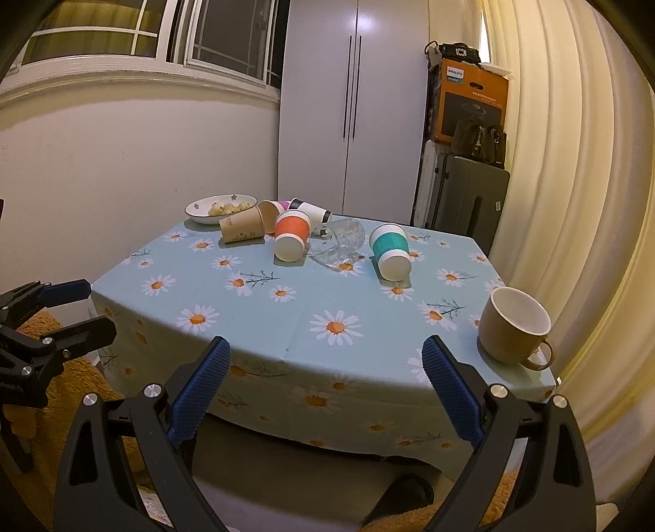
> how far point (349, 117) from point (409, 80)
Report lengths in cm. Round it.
about 50 cm
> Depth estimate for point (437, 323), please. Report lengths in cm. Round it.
about 33 cm
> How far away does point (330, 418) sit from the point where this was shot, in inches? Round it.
about 12 in
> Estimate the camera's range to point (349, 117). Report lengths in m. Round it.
about 1.46 m
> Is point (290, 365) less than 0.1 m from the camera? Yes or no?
no
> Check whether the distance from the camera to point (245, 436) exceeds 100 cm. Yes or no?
no
